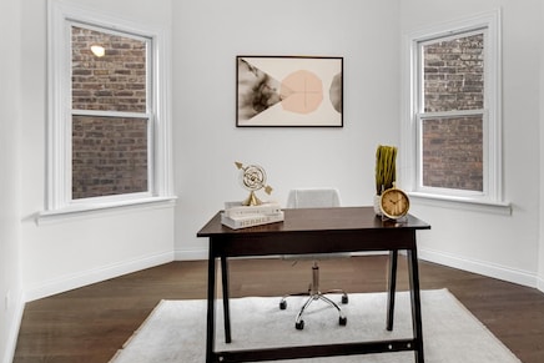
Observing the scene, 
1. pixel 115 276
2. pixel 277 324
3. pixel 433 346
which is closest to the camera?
pixel 433 346

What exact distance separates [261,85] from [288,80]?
0.28 m

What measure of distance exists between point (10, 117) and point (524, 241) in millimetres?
3780

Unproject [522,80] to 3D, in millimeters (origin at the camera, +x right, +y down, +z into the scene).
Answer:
(2084, -841, 3199)

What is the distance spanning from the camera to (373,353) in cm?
211

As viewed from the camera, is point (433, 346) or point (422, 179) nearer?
point (433, 346)

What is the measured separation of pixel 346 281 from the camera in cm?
355

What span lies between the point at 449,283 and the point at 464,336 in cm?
99

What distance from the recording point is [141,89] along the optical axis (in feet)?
13.4

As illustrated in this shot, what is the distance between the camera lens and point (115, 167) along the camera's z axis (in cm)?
399

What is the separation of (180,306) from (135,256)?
3.67 feet

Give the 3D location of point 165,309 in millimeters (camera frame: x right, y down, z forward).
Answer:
(-734, 898, 3105)

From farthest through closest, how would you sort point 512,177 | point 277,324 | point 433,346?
point 512,177
point 277,324
point 433,346

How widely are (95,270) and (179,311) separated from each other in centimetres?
113

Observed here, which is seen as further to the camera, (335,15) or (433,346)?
(335,15)

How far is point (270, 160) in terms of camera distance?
13.9 feet

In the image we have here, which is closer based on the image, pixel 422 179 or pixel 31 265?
pixel 31 265

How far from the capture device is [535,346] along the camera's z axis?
2303 mm

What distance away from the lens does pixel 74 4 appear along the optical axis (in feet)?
11.6

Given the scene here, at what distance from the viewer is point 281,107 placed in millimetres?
4188

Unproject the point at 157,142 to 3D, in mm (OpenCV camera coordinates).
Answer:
(-1081, -382, 4156)

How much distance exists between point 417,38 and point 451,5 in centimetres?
43

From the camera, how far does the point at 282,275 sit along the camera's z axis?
3786mm
